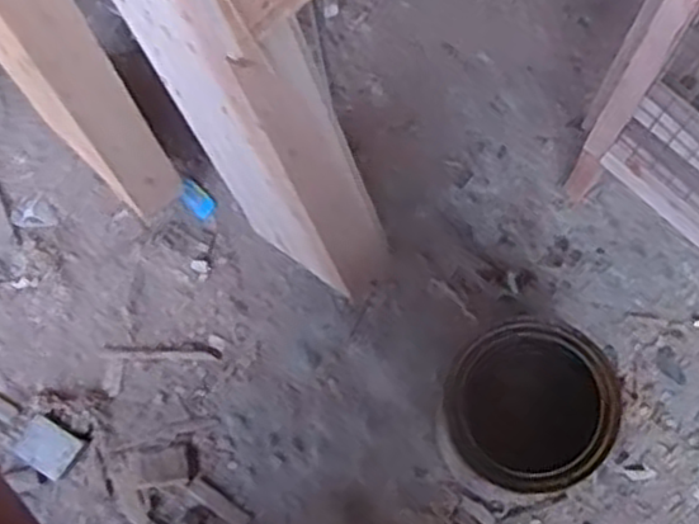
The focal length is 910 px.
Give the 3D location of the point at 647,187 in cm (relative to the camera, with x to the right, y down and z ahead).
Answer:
(20.3, -5.1, 61.1)

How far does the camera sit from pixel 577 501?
2.134ft

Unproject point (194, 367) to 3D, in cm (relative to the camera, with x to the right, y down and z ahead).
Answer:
(-12.0, 8.2, 70.8)

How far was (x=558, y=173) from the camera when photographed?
0.730 meters

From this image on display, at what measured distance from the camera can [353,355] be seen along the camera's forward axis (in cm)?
71.1

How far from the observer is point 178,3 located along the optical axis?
0.455m

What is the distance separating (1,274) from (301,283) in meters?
0.236

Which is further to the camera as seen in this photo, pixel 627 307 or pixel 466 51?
pixel 466 51

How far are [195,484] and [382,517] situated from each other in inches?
5.60

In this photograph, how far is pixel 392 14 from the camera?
793mm

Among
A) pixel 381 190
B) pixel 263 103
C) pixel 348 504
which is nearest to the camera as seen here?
pixel 263 103

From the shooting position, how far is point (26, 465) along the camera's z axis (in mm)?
686

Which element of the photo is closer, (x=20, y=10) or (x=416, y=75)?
(x=20, y=10)

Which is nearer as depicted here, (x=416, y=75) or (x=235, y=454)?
(x=235, y=454)

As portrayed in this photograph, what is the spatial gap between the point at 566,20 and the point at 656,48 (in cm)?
29.9

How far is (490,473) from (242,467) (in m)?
0.213

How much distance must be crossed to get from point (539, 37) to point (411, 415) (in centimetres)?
34.6

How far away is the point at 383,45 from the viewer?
0.783 m

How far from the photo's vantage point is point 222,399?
2.304 ft

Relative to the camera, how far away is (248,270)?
723 mm

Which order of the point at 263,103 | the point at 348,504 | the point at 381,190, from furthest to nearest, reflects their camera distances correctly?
the point at 381,190
the point at 348,504
the point at 263,103

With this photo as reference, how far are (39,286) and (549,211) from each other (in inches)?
16.15

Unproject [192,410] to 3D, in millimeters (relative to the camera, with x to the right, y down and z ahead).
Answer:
(-121, 115, 701)
